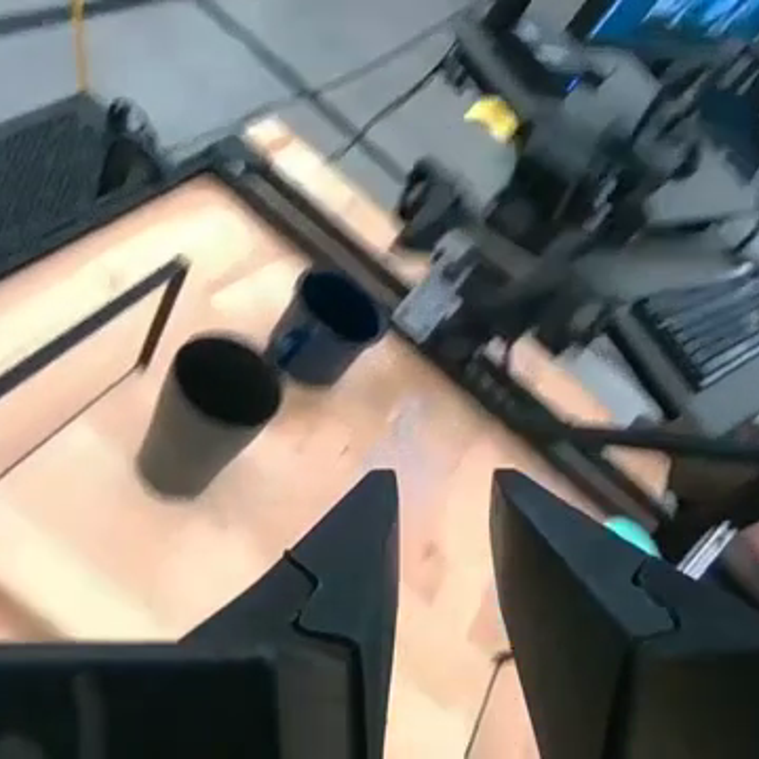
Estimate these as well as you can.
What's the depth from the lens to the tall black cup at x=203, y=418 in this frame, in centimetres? ~42.6cm.
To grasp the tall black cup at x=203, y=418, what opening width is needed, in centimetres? ~6.5cm.
